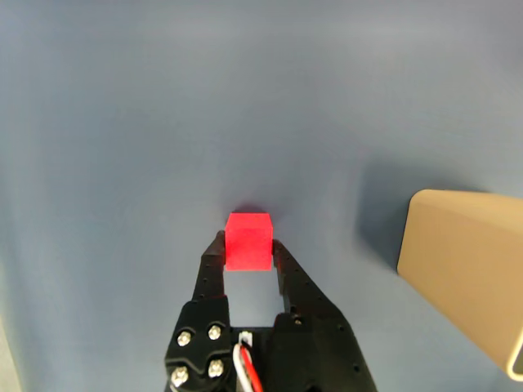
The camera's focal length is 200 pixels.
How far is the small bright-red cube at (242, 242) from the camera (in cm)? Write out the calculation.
Physical size ≈ 2.9 cm
Endpoints: (225, 242), (271, 242)
Size in the image = 271 − 225 = 46 px
Distance from the camera = focal length × physical size ÷ size in the image = 200 × 2.9 ÷ 46 = 12.6 cm
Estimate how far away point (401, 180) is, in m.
0.14
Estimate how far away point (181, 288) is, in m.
0.16
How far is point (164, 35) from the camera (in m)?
0.13
